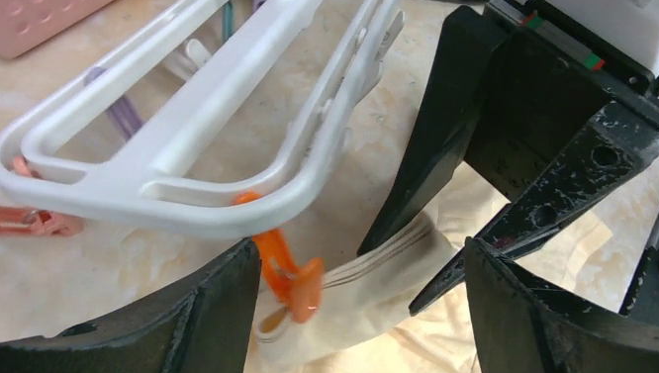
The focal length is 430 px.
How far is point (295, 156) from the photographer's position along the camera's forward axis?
156 millimetres

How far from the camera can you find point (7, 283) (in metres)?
0.230

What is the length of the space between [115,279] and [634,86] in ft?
0.853

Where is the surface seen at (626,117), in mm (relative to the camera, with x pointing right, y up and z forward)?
(92, 21, 125)

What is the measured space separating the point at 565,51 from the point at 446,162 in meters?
0.066

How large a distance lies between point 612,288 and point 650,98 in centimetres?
30.0

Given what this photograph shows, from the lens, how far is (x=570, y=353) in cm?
6.7

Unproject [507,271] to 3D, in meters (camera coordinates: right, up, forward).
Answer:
(0.045, -0.022, 0.104)

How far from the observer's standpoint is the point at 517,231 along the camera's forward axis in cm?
15.7

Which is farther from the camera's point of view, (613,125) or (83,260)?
(83,260)

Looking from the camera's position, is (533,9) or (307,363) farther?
(307,363)

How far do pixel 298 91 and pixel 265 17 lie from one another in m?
0.098

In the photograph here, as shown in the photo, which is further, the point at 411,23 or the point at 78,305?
the point at 411,23

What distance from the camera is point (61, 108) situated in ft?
0.614

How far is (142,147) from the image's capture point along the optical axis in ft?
0.531

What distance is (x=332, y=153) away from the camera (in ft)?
0.529

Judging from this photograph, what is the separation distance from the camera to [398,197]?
18.8cm

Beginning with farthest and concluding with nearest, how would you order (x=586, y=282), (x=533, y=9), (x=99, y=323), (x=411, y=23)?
(x=411, y=23)
(x=586, y=282)
(x=533, y=9)
(x=99, y=323)

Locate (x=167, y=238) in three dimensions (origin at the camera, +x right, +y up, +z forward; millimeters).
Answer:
(-96, -32, 263)

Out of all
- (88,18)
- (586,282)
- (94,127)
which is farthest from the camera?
(586,282)

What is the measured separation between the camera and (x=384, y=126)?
35.2 cm

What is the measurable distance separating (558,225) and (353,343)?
0.398 ft

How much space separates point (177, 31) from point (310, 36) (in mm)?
154
